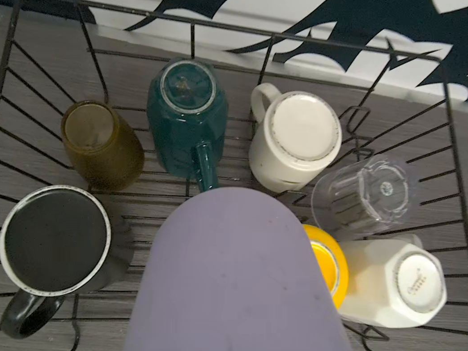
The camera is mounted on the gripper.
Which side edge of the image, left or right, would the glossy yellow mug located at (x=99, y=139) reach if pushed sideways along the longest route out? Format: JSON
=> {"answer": "right"}
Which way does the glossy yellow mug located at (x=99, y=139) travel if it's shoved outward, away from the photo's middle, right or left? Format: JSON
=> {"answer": "left"}
